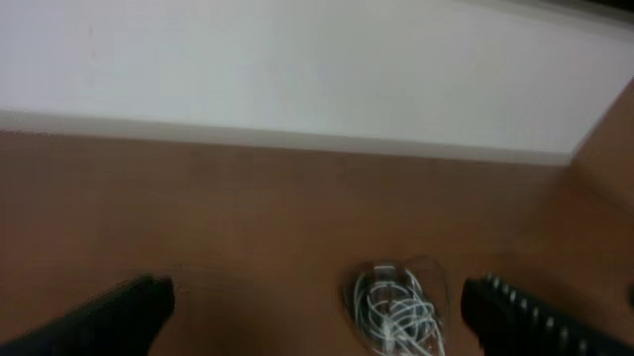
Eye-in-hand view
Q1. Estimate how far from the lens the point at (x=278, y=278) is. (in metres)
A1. 0.445 metres.

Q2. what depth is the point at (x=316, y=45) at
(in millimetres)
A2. 625 millimetres.

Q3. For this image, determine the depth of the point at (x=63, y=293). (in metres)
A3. 0.369 metres.

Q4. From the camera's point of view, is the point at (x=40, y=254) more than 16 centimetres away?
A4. Yes.

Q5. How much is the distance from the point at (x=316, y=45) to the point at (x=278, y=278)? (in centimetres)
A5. 43.9 centimetres.

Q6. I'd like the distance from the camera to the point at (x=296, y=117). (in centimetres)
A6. 71.5 centimetres.

